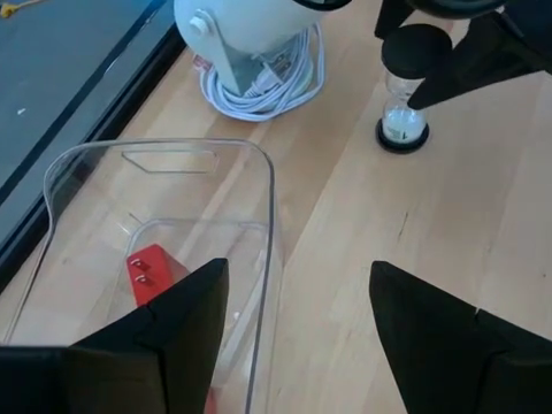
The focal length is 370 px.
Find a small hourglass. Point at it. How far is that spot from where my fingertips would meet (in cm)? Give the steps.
Where the fingertips would meet: pixel (297, 276), depth ≈ 11.0 cm
Small hourglass: pixel (416, 45), depth ≈ 25.9 cm
Forward = object depth - fingertip depth = 25.9 - 11.0 = 14.9 cm
Right of the fingertips ≈ 9.7 cm
Down from the fingertips ≈ -13.5 cm
Straight-line distance = √(forward² + right² + down²) = √(14.9² + 9.7² + (-13.5)²) = 22.3 cm
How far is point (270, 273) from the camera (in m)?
0.30
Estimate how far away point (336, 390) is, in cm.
26.1
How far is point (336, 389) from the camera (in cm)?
26.1
